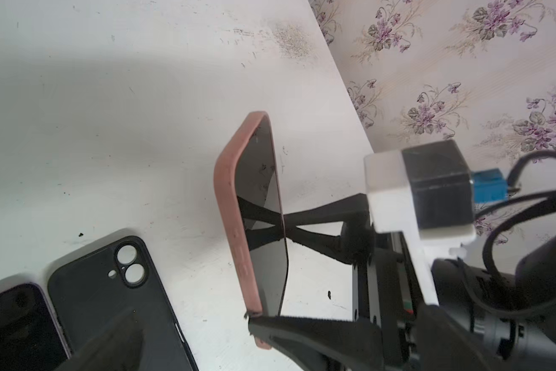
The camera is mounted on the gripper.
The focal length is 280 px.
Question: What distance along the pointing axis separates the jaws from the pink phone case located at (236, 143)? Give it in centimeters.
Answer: 7.8 cm

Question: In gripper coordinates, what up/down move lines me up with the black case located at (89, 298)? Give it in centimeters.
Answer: 11.4 cm down

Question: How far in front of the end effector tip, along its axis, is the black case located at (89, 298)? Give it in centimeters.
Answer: 10.0 cm

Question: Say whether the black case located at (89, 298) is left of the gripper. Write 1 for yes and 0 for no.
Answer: 1

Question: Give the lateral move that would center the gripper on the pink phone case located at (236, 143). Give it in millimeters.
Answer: 25 mm to the left

